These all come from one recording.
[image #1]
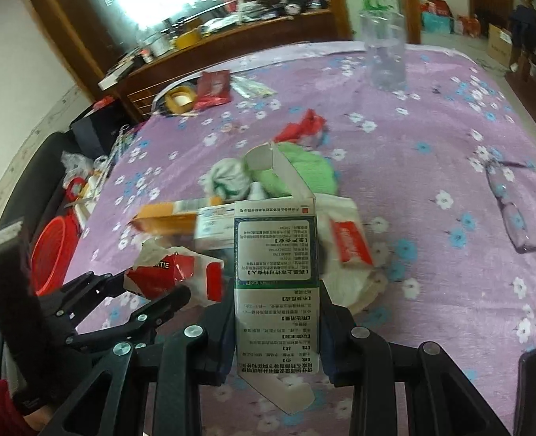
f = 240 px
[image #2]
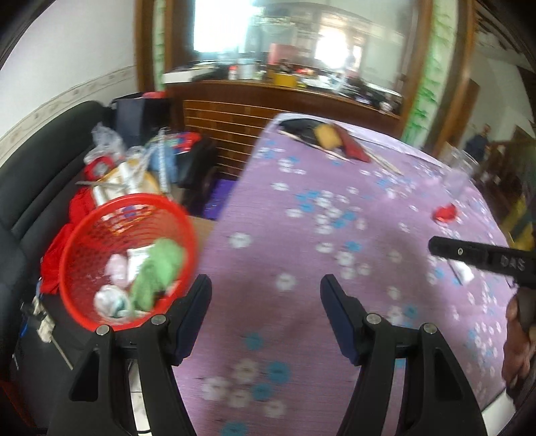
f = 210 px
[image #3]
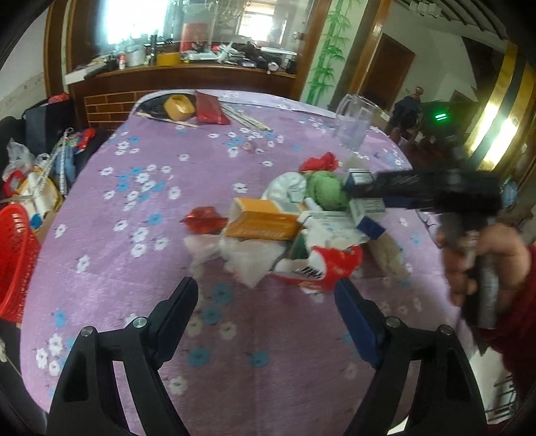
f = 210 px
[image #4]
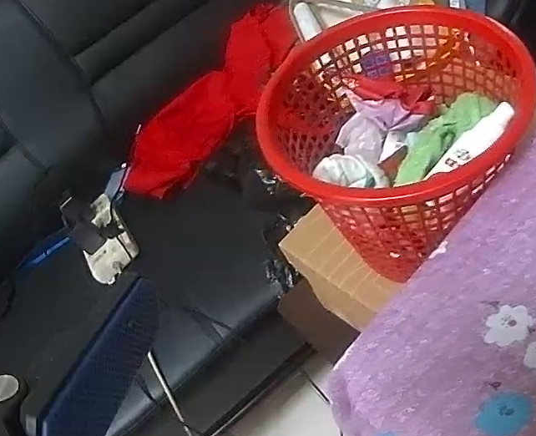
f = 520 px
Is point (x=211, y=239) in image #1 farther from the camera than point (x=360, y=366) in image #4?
no
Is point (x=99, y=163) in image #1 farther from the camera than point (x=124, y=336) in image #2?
yes
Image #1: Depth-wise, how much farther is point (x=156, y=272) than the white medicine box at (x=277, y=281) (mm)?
88 millimeters
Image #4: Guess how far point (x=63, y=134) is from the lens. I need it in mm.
1012 millimeters
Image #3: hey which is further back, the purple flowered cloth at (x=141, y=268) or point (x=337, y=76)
point (x=337, y=76)
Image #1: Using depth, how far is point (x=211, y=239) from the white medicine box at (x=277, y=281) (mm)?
142 millimeters
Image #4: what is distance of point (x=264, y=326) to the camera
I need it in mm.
785 millimeters
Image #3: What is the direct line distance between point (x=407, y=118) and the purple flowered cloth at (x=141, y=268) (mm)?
3293 millimeters
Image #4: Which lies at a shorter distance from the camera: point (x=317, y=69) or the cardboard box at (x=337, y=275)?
point (x=317, y=69)
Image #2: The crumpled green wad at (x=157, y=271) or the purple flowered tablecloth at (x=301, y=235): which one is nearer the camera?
the crumpled green wad
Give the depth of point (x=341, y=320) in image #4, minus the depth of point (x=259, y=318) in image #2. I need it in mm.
369 millimeters
